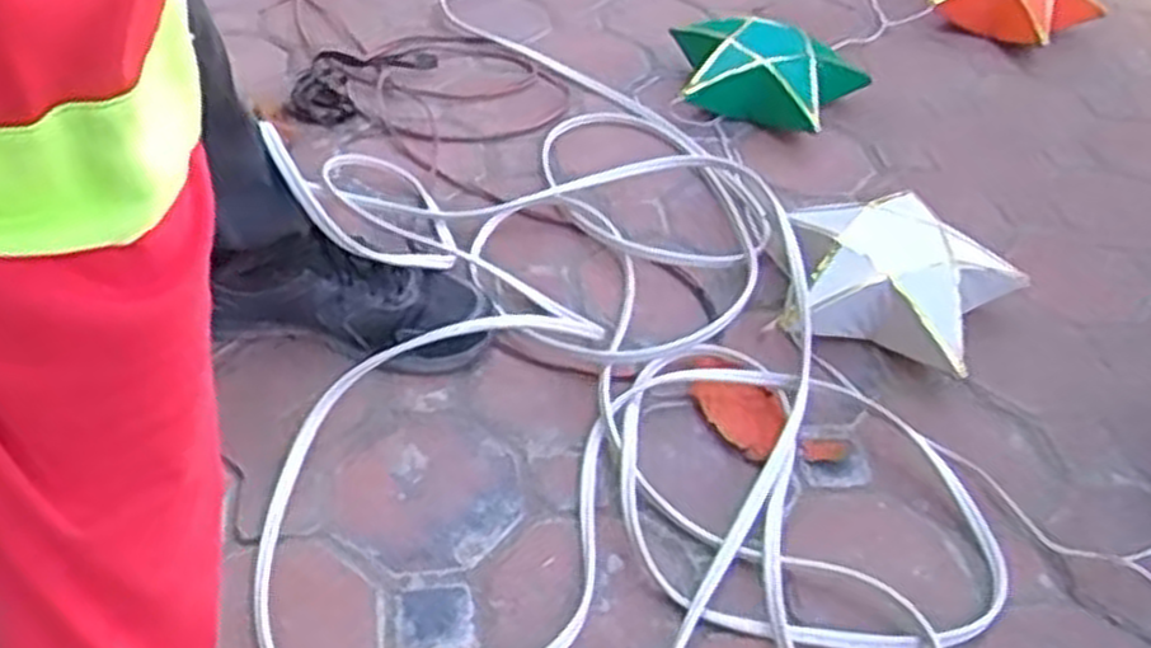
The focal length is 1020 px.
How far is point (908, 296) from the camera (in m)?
0.956
